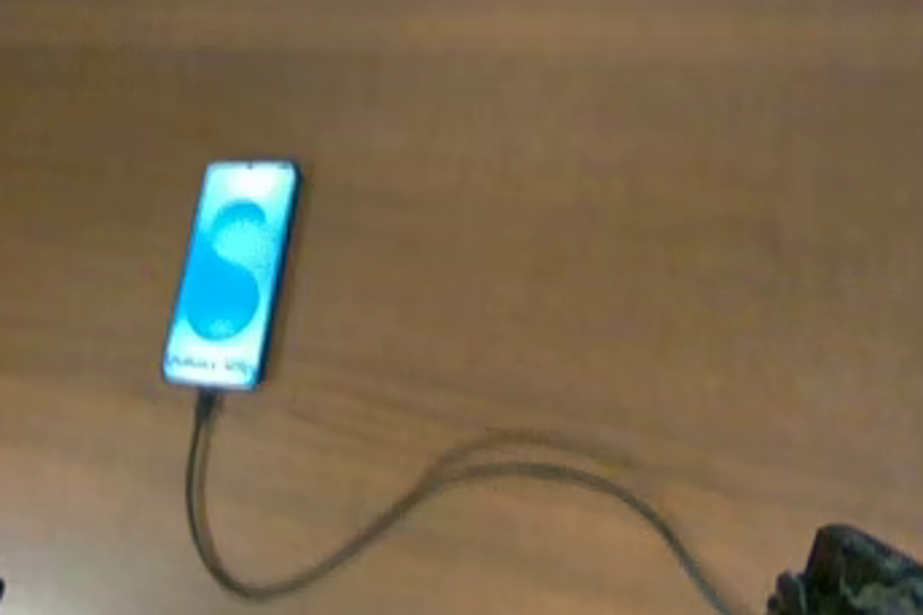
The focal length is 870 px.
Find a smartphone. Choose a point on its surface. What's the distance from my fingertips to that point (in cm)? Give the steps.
Where the fingertips would meet: pixel (390, 561), depth ≈ 9.5 cm
Smartphone: pixel (234, 259), depth ≈ 60.2 cm
Forward = object depth − fingertip depth = 60.2 − 9.5 = 50.7 cm
Right of the fingertips ≈ -10.8 cm
Down from the fingertips ≈ -2.3 cm
Straight-line distance = √(forward² + right² + down²) = √(50.7² + (-10.8)² + (-2.3)²) = 51.9 cm
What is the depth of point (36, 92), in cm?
73.0
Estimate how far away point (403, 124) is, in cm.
60.6
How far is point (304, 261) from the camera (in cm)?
59.3
